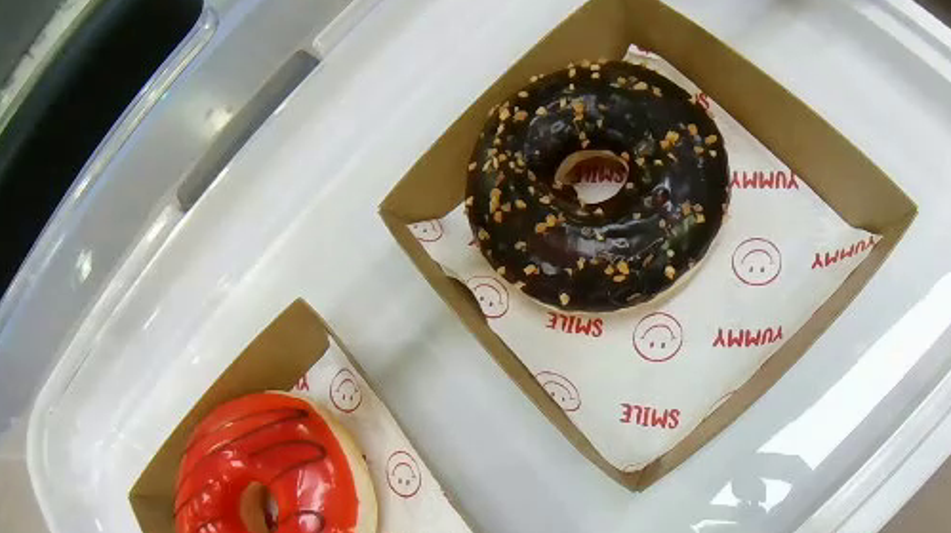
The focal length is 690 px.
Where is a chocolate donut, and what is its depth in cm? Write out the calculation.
Position in the image: (608, 254)
Edges: (496, 268), (694, 103)
Apparent size = sqrt((694 - 496)^2 + (268 - 103)^2) = 258 px
True size: about 8.8 cm
Distance = focal length * true size / apparent size = 690 * 8.8 / 258 = 23.5 cm
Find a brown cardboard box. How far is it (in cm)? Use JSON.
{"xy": [286, 349], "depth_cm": 26.3}
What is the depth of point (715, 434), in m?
0.22
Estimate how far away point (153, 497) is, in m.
0.26
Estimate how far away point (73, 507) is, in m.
0.29
